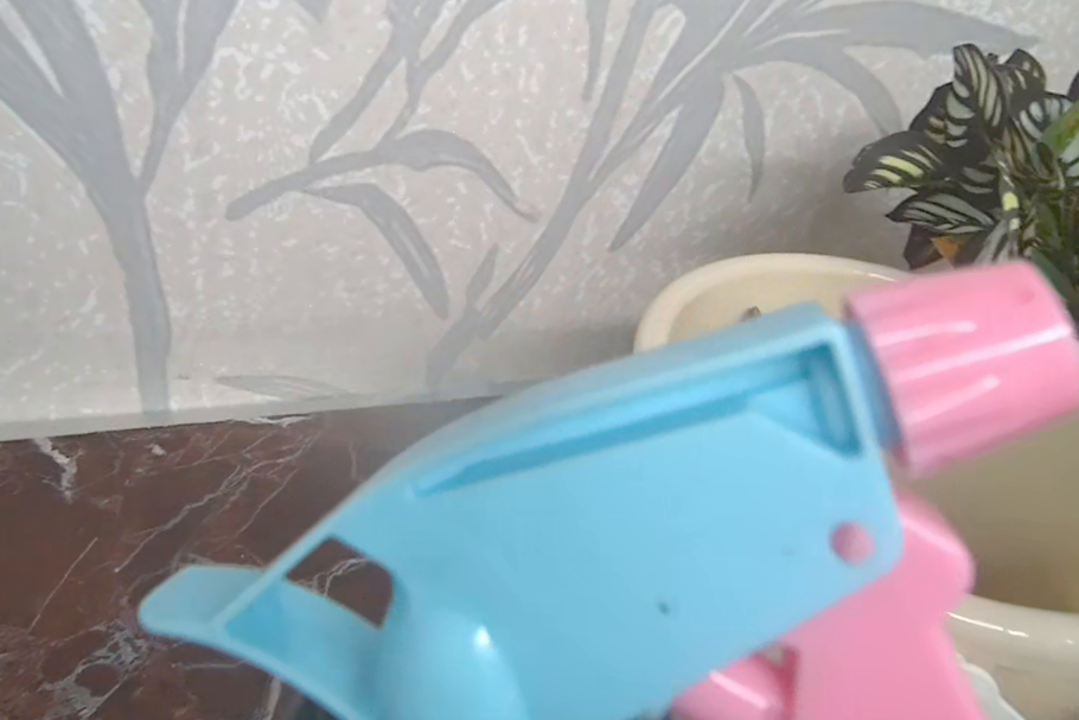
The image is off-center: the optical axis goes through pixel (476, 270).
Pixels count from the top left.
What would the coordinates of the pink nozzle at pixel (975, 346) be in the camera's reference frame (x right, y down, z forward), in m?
[0.040, 0.005, 0.063]
